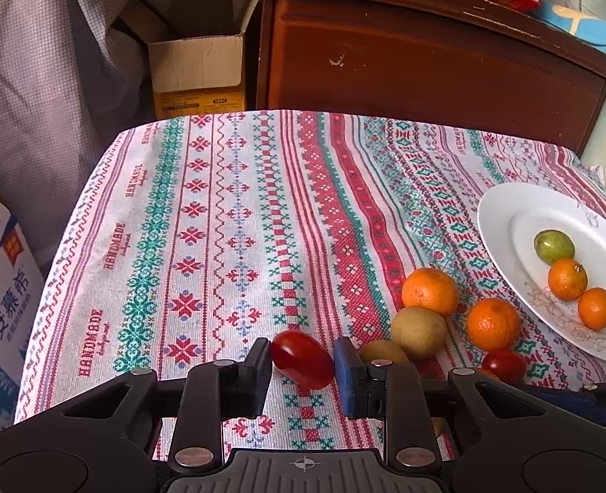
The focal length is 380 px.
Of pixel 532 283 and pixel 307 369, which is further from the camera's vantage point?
pixel 532 283

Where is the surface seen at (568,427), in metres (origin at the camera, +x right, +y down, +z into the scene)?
(0.053, 0.036, 0.055)

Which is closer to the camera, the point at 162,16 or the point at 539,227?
the point at 539,227

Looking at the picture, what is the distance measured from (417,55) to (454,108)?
3.10 inches

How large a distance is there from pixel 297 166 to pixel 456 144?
0.186 m

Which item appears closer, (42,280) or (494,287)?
(494,287)

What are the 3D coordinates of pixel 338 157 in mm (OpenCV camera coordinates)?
(31, -78, 325)

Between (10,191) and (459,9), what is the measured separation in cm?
55.2

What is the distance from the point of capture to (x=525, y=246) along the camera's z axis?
0.261 metres

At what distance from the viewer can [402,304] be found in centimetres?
21.5

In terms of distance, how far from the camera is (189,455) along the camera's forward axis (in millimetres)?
60

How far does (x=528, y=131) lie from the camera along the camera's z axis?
401mm

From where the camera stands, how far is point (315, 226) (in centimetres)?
25.4

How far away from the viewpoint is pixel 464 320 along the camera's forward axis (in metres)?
0.209

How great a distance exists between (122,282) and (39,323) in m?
0.057

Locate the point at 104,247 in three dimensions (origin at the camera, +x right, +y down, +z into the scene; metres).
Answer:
(-0.126, 0.000, 0.217)

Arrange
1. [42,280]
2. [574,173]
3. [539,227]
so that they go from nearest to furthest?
[539,227] < [574,173] < [42,280]

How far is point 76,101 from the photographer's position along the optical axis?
0.356m

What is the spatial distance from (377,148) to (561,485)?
1.088 ft

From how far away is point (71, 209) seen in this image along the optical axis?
0.439m

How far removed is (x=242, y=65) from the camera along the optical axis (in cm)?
44.5

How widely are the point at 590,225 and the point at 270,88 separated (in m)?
0.349

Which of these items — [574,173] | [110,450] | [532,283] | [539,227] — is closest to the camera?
[110,450]
